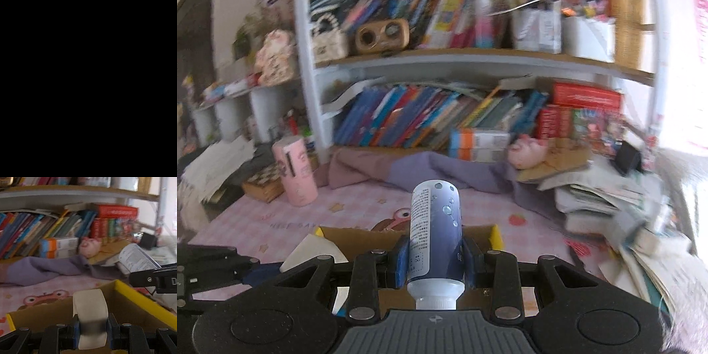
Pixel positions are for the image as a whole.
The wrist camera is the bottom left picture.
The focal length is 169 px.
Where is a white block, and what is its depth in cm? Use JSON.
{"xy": [90, 313], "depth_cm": 13.1}
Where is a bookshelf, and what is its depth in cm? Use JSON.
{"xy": [49, 193], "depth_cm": 59.2}
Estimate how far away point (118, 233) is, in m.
0.727
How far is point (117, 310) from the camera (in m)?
0.389
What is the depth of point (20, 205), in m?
0.718
